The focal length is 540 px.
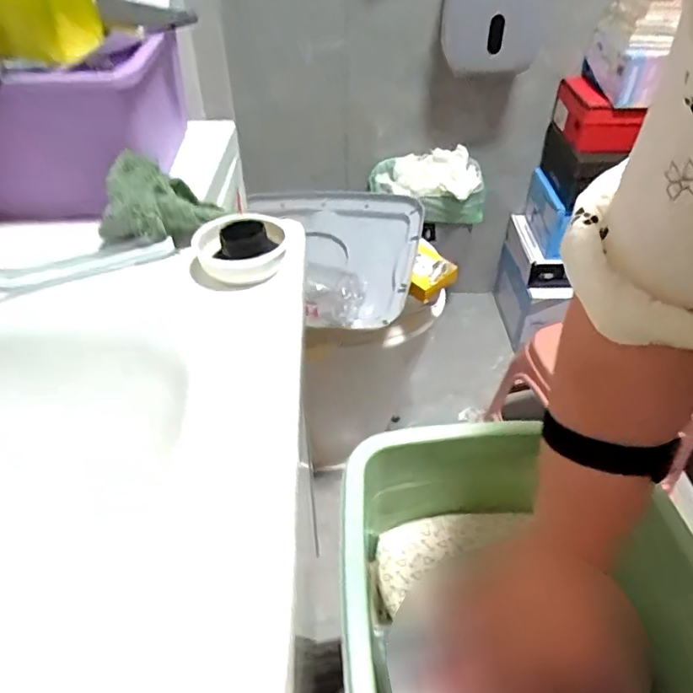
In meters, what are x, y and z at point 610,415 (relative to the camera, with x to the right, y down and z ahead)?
(0.162, 0.042, 0.329)

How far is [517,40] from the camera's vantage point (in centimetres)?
120.1

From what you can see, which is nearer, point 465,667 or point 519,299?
point 465,667

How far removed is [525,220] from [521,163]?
16.0 cm

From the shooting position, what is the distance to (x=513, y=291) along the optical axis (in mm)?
1637

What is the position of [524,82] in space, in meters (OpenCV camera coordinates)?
(0.430, -0.638, 1.298)

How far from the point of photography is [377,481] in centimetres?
50.6

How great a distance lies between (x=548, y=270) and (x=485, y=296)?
0.298 metres

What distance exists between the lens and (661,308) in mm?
278

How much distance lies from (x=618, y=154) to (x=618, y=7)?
0.326m

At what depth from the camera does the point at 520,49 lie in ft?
4.005

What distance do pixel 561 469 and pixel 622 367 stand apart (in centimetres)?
8.4

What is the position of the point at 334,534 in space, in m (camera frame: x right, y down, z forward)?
(-0.025, 0.381, 1.093)

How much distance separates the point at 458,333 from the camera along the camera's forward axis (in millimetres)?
1569

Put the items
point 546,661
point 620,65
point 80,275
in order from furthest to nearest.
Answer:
point 620,65 → point 80,275 → point 546,661

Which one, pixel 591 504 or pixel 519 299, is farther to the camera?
pixel 519 299

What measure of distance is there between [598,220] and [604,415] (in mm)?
118

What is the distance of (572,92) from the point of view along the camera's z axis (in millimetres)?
1340

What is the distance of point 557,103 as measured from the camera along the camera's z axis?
140.3 centimetres

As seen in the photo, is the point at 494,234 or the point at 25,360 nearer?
the point at 25,360

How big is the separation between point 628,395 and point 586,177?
4.033ft

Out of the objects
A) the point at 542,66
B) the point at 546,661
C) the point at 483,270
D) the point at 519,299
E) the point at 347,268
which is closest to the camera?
the point at 546,661

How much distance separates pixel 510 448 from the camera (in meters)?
0.495
